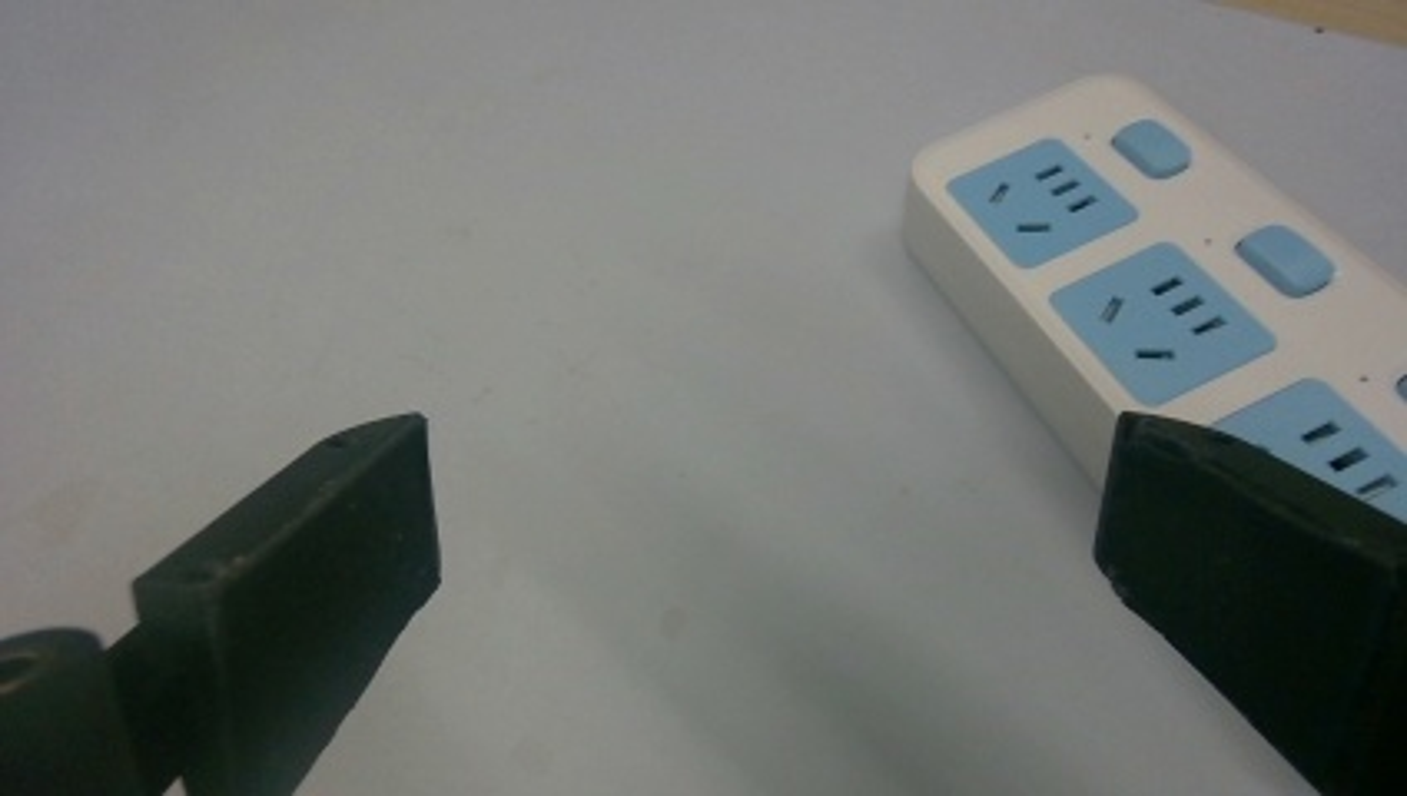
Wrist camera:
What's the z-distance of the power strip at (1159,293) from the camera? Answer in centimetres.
approx. 16.5 cm

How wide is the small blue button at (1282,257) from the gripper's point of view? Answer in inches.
approx. 0.7 in

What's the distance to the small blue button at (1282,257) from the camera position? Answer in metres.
approx. 0.162 m

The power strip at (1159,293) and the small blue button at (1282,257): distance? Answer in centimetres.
approx. 2.7 cm

